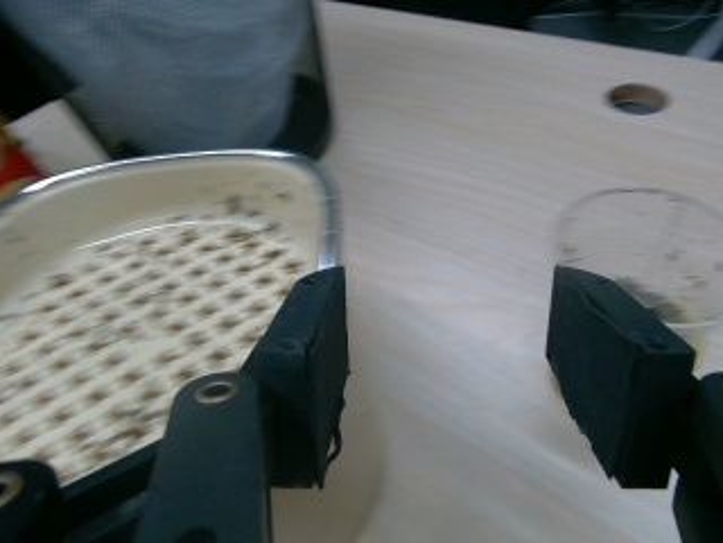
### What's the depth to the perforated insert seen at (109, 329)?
Approximately 18.1 centimeters

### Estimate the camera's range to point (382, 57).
Approximately 51.3 centimeters

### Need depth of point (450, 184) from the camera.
Approximately 35.9 centimeters

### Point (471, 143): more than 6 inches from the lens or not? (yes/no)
Yes

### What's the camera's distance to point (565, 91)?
Approximately 41.3 centimeters

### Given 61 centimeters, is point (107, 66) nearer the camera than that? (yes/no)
Yes

